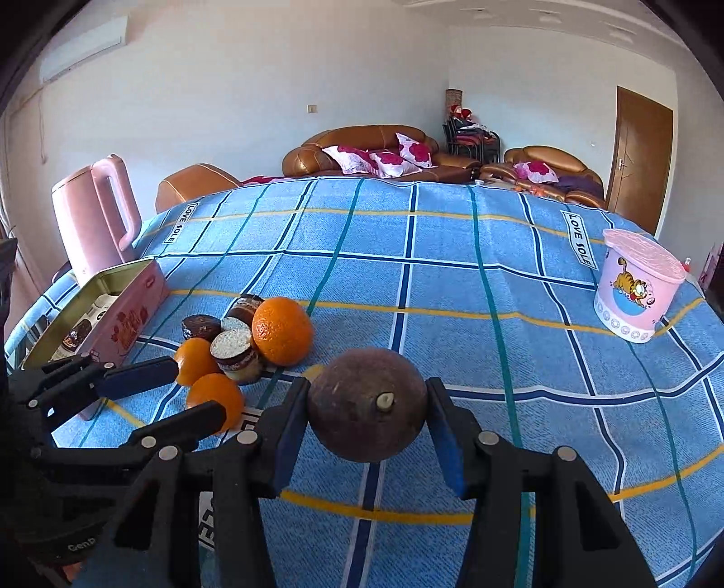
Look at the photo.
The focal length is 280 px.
Pixel [399, 73] is farther from the camera than pixel [234, 191] by 2.095 metres.
The camera sees pixel [183, 158] at a depth of 1.616 metres.
Between pixel [533, 156] and pixel [186, 324], the more distant from the lens is pixel [533, 156].
The distance from the camera to pixel [267, 239] is 0.329 metres.
From where the picture was taken, pixel [159, 432] is about 0.085 metres away.
